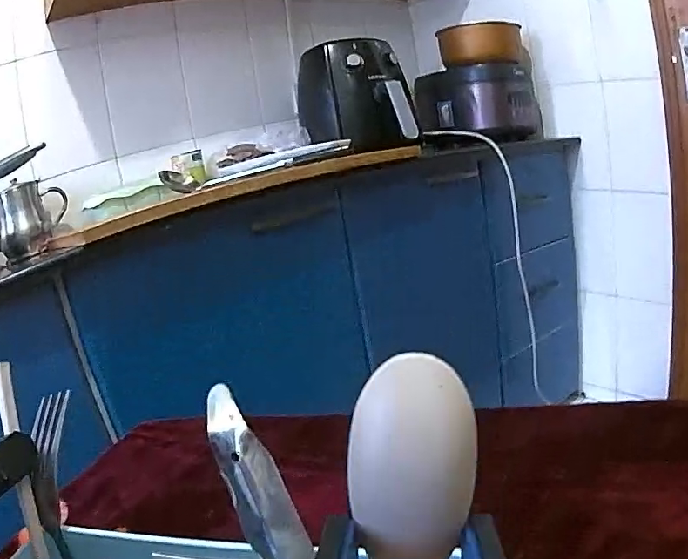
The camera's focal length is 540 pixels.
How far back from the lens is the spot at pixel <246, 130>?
1.31 m

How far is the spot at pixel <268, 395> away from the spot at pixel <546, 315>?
0.82 m

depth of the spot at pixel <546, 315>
1.32 m

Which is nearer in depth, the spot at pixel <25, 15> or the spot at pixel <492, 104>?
the spot at pixel <25, 15>

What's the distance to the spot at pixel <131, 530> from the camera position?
0.34 m

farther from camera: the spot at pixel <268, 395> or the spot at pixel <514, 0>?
the spot at pixel <514, 0>

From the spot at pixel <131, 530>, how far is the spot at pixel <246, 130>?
1.12 m

